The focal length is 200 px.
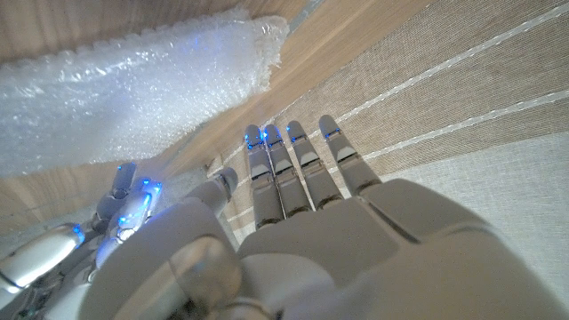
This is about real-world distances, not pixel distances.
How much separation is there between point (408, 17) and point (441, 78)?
12.1cm

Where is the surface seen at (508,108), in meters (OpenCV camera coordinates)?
(0.385, -0.089, 0.334)

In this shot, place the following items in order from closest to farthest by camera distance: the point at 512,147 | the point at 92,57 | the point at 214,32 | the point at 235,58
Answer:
the point at 92,57 → the point at 214,32 → the point at 235,58 → the point at 512,147

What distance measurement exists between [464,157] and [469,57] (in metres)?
0.167

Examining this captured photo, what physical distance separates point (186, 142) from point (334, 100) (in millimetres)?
376

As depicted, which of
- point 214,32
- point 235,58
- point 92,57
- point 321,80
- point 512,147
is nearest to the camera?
point 92,57

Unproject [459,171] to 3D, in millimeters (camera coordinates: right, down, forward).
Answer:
(359, 11, 397)

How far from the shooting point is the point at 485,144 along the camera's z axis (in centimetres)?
36.2

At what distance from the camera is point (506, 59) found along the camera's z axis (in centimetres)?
32.0

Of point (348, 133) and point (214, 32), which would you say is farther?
point (348, 133)

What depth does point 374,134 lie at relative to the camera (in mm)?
470

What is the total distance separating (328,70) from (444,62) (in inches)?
8.26

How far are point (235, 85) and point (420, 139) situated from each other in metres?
0.391

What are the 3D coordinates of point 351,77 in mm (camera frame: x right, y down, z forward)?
(168, -189, 464)

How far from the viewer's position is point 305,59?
326mm

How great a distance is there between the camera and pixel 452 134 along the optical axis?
1.265 feet

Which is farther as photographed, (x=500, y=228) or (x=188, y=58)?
(x=500, y=228)

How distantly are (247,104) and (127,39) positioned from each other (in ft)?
0.864

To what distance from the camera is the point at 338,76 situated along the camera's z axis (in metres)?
0.481

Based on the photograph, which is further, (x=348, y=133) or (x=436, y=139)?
(x=348, y=133)

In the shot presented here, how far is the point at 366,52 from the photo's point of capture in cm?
43.2

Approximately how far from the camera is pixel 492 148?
1.178 ft

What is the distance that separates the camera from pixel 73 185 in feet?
1.291
